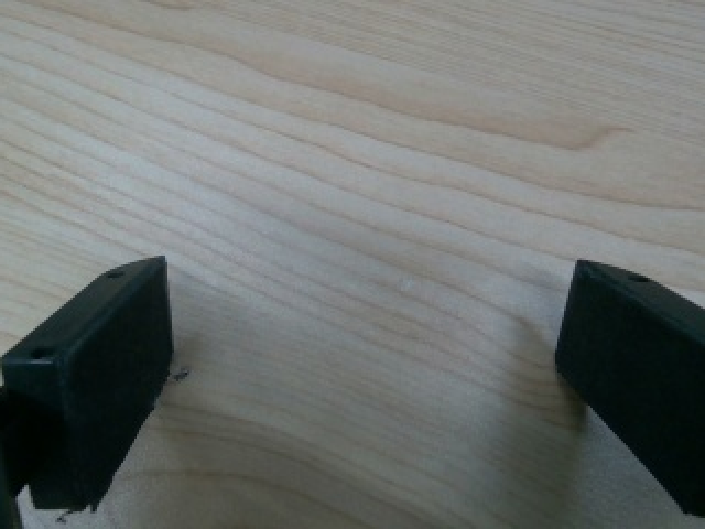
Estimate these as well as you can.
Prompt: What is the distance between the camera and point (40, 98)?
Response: 131 millimetres.

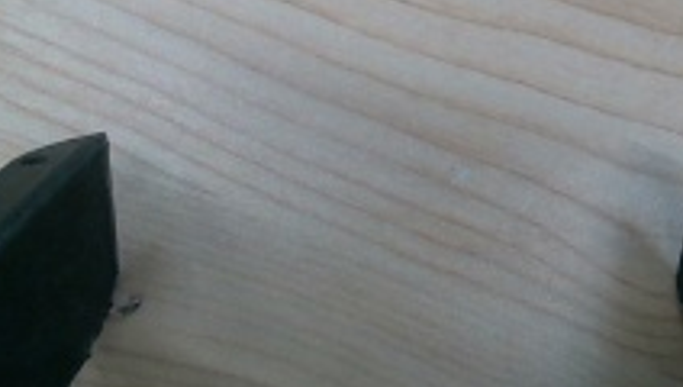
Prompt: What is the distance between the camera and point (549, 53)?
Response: 119 millimetres.

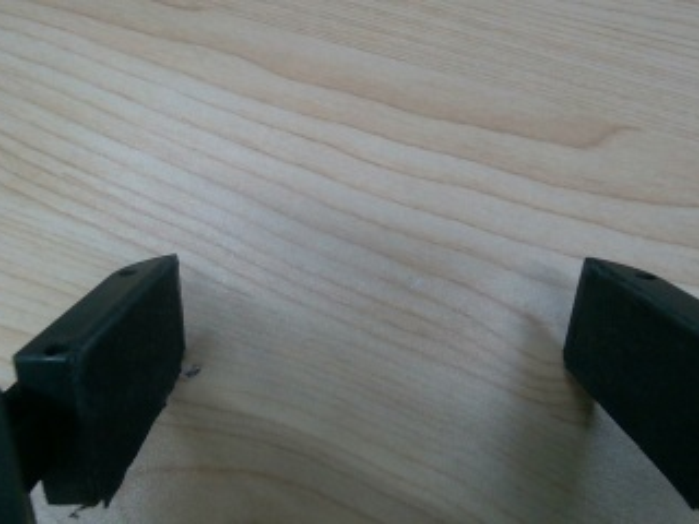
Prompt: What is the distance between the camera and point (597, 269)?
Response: 84 millimetres.

